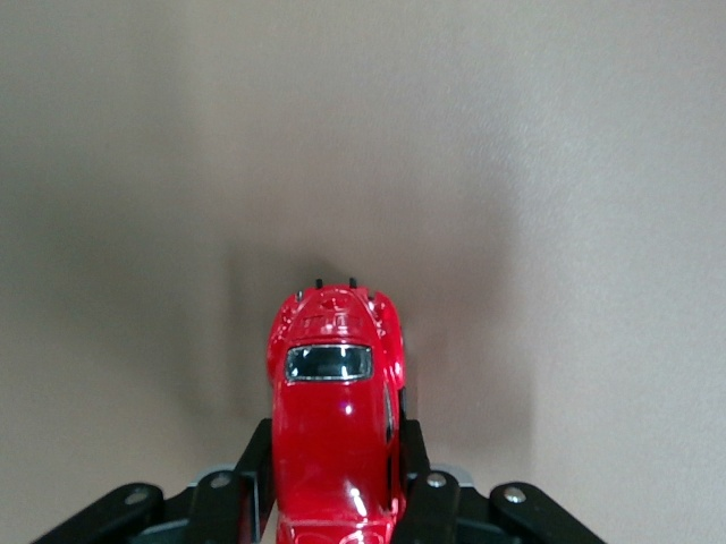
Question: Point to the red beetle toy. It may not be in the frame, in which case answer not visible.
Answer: (x=337, y=387)

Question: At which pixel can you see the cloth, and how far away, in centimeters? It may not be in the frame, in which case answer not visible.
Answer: not visible

